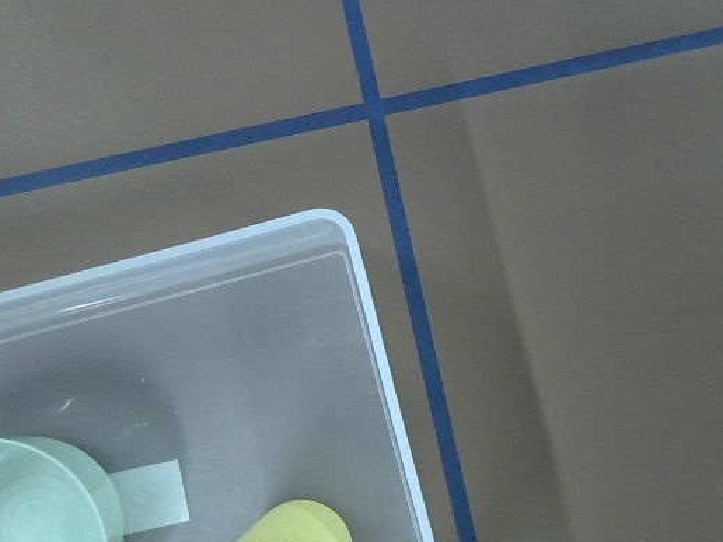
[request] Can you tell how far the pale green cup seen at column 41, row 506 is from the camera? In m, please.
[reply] It's about 0.364 metres away.
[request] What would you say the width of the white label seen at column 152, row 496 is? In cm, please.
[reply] Close to 3.5 centimetres.
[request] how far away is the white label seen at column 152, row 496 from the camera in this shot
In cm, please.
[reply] I'd say 36.5 centimetres.
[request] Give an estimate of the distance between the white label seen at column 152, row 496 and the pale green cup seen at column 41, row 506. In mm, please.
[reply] That's roughly 62 millimetres.
